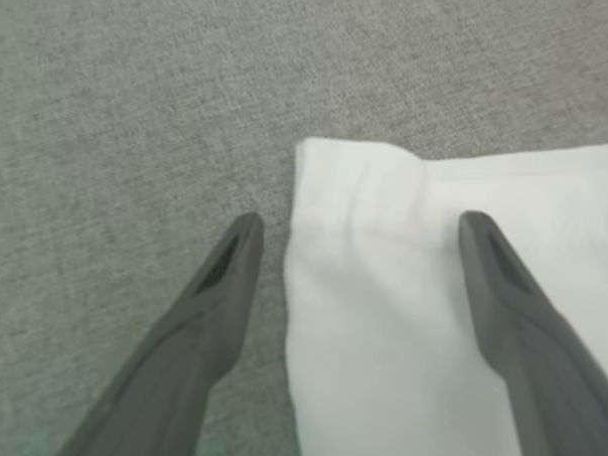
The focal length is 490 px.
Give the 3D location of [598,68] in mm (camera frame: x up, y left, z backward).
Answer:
(48, -88, -136)

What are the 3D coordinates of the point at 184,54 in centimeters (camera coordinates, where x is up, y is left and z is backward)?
(4.7, 3.2, -13.6)

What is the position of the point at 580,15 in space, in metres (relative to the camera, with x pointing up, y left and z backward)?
(0.068, -0.088, -0.146)

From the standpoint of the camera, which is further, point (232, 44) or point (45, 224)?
point (232, 44)

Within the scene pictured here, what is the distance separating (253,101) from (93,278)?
0.058 meters

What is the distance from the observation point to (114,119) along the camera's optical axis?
0.128 m

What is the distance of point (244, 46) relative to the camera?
5.42 inches

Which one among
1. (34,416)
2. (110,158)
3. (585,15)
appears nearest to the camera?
(34,416)

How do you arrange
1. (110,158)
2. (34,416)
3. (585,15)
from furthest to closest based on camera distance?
(585,15) > (110,158) > (34,416)

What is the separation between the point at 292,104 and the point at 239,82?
0.053 ft

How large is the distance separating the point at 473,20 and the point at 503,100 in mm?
32

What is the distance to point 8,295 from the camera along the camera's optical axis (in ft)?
0.359

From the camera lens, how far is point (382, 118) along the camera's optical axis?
12.6cm

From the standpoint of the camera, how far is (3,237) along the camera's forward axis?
0.114 m

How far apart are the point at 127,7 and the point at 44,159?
0.052 meters

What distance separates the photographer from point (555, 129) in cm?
12.6

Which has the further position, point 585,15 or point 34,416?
point 585,15

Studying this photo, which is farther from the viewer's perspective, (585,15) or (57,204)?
(585,15)

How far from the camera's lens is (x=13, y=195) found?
11.8 centimetres

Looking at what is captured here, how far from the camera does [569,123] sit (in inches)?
4.98

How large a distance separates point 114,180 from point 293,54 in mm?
58

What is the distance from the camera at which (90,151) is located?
12.4cm
